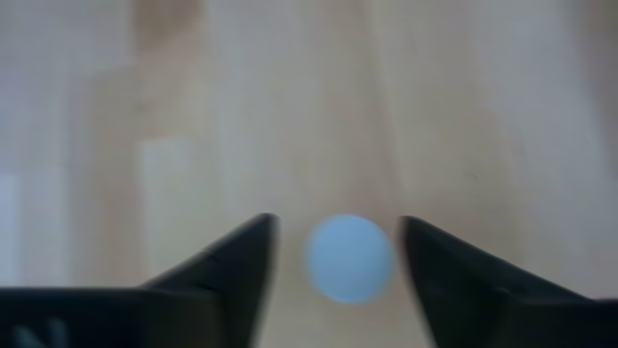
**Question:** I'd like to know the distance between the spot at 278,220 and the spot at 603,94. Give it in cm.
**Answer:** 16.6

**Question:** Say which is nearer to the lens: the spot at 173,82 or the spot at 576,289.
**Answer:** spot at 576,289

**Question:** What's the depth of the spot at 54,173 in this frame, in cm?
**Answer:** 18.6

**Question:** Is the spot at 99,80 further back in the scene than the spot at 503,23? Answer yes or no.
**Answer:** Yes.

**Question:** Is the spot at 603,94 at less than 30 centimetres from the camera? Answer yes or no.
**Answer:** Yes.

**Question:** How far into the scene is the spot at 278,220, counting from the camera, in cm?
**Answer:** 16.1

